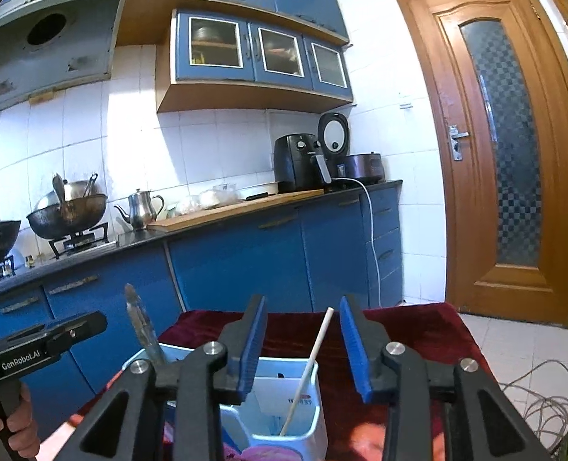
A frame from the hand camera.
Pixel (x=297, y=142) and pixel (x=309, y=391): which of them is farther from the lens? Pixel (x=297, y=142).
how far away is pixel (x=369, y=105) from the camera in this shot 1358 mm.
Report the depth value at pixel (x=186, y=436). 42 mm.
Which is the closer of the two, pixel (x=140, y=104) or pixel (x=389, y=101)? Pixel (x=140, y=104).
How far away does pixel (x=213, y=120) sit from the point where this was shot? 1199 mm.
distance pixel (x=297, y=142) and pixel (x=369, y=105) 612 mm.
what's the real distance pixel (x=140, y=104) to pixel (x=186, y=436) 1304 mm.
